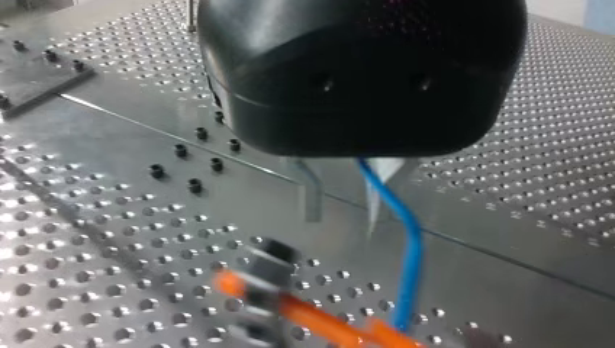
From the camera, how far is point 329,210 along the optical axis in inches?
12.67

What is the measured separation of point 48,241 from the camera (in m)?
0.258

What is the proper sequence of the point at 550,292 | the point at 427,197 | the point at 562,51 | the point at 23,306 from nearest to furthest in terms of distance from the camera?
the point at 23,306
the point at 550,292
the point at 427,197
the point at 562,51

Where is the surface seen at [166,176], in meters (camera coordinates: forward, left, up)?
(0.319, 0.106, 0.008)

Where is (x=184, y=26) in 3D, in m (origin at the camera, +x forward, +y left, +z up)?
(0.525, 0.151, 0.191)

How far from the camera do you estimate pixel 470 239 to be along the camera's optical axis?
0.323 m

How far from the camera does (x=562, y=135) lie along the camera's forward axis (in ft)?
1.548

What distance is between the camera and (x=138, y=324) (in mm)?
228

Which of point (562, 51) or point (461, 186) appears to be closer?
point (461, 186)

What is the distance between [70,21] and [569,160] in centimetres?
54.2

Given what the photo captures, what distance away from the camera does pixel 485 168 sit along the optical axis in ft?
1.303

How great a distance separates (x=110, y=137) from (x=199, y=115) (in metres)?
0.077

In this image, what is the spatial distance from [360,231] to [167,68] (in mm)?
267

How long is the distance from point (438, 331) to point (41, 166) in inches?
11.13

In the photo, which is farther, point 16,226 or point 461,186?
point 461,186

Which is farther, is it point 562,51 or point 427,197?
point 562,51

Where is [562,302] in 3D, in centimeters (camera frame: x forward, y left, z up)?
(29.1, -16.4, -7.5)

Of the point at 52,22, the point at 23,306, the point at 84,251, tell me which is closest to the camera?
the point at 23,306

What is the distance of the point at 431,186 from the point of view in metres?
0.366

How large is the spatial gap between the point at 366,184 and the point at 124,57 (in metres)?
0.280

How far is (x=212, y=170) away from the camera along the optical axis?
0.333 m

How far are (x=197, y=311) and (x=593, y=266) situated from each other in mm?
281

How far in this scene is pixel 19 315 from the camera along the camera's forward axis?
221 millimetres
